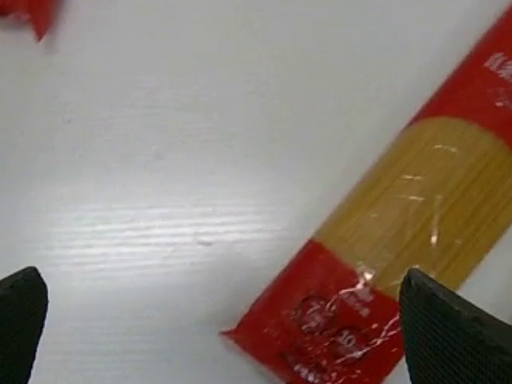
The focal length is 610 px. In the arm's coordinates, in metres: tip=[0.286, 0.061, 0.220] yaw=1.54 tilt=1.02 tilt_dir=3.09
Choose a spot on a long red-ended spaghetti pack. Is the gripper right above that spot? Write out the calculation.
Long red-ended spaghetti pack: at (475, 155)
Where the gripper would land: (222, 284)
Gap right in the picture ~ 0.141 m
Gap up in the picture ~ 0.071 m
Picture right, in the arm's axes = (cos(yaw), sin(yaw)) = (cos(1.54), sin(1.54)) = (0.031, 1.000)
Picture up, in the arm's axes = (-sin(yaw), cos(yaw)) = (-1.000, 0.031)
Move = gap right * picture right + gap up * picture up = 0.141 * (0.031, 1.000) + 0.071 * (-1.000, 0.031) = (-0.067, 0.143) m
Target = tip + move = (0.286, 0.061) + (-0.067, 0.143) = (0.219, 0.204) m
Distance to move = sqrt((-0.067)**2 + 0.143**2) = 0.158 m
Lined up (within 0.02 m)? 0.158 >= 0.02, so no
